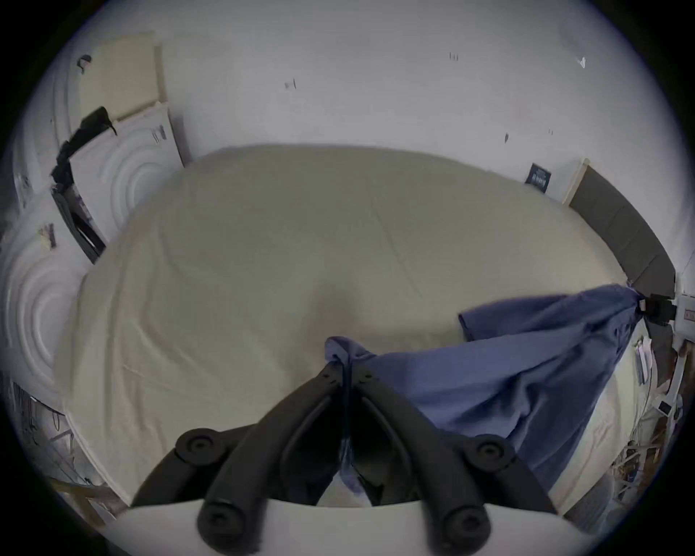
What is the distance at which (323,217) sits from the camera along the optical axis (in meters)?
0.356

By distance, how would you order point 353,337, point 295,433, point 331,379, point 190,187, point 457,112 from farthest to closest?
point 457,112, point 190,187, point 353,337, point 331,379, point 295,433

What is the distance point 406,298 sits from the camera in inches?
10.09

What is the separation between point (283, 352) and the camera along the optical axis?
20.8cm

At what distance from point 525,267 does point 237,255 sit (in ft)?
1.731

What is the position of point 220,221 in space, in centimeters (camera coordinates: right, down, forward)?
(-25.3, -11.4, 34.7)

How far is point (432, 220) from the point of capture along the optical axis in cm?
37.1

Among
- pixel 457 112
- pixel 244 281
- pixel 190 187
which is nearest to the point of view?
pixel 244 281

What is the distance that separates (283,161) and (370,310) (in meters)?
0.569

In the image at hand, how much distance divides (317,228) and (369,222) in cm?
9.2

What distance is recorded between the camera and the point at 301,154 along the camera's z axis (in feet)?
2.020

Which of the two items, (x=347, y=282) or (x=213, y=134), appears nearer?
(x=347, y=282)

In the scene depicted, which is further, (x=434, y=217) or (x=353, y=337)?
(x=434, y=217)

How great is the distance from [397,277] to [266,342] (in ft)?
0.613

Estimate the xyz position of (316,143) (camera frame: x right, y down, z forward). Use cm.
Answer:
(-13.9, -58.9, 76.4)

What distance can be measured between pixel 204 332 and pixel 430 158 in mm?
887

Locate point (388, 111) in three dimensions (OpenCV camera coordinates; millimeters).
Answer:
(161, -677, 638)

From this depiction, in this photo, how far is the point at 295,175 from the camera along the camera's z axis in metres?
0.480

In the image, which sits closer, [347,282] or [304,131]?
[347,282]

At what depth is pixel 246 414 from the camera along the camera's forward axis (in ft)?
0.536

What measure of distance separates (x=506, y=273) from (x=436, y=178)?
371 millimetres

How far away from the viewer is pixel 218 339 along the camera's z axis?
0.209m

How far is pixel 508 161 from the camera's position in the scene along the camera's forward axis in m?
0.698
